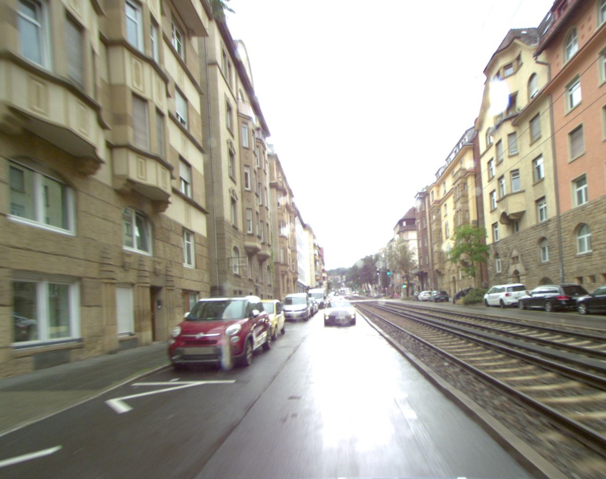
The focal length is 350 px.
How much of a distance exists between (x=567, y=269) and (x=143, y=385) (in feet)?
89.7

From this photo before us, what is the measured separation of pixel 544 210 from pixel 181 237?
2828cm

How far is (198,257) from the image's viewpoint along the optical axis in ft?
59.0

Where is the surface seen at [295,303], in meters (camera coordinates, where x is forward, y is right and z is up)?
(24.74, -0.40, -4.57)

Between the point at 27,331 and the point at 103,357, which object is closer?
the point at 27,331

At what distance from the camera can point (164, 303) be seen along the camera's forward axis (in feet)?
46.4

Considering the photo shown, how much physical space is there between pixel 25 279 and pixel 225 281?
13617mm

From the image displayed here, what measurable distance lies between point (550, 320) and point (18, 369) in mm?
18232

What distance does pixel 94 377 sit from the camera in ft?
25.7

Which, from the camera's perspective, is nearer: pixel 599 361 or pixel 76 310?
pixel 599 361

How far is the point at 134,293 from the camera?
485 inches

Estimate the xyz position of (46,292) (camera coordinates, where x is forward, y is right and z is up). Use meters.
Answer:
(9.52, -6.30, -1.42)

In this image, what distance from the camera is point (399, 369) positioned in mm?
7155

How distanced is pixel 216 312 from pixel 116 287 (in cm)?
457

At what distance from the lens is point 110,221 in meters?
11.6

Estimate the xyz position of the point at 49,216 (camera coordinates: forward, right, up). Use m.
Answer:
(10.45, -6.58, 0.49)

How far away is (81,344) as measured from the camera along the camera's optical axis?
9.64 m

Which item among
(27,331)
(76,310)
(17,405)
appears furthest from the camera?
(76,310)

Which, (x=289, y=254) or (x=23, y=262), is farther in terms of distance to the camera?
(x=289, y=254)

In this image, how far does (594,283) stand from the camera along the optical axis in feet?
68.3

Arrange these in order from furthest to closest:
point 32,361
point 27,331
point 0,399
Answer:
point 27,331 > point 32,361 > point 0,399

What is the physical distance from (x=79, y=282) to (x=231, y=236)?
1371 centimetres

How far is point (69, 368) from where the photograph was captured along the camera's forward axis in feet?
29.8
